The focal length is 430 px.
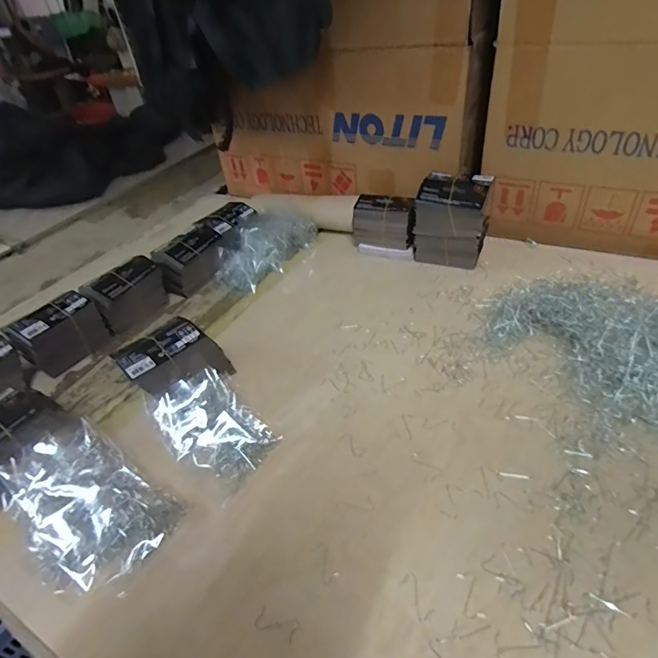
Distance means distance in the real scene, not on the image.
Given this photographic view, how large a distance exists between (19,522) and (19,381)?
205mm

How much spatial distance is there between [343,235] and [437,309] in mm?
289

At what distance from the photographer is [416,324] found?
0.609 meters

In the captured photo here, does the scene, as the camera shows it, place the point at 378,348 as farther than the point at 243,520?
Yes

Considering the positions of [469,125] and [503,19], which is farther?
[469,125]

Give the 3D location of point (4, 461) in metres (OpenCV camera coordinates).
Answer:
(-0.324, 0.132, 0.433)

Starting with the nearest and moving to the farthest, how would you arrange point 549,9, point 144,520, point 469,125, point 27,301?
point 144,520 → point 549,9 → point 469,125 → point 27,301

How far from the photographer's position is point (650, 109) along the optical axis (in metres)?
0.569

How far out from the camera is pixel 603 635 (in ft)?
1.062

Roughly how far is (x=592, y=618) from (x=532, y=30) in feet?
2.203

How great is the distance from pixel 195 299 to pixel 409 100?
1.566ft

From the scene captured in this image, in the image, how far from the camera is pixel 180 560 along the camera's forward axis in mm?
393

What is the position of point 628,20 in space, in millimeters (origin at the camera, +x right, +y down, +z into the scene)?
(365, -376, 529)

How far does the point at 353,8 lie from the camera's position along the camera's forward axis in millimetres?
640

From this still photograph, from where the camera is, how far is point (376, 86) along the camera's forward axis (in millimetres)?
719

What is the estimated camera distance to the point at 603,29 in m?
0.544

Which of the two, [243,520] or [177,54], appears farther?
[177,54]

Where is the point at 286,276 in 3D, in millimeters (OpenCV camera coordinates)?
(-72, -88, 732)

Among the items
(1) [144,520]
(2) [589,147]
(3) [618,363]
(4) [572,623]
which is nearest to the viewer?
(4) [572,623]

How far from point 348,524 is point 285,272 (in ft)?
1.488

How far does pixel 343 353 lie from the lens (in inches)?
22.86

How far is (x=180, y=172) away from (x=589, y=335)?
111.1 cm

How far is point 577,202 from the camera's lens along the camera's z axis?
688 millimetres
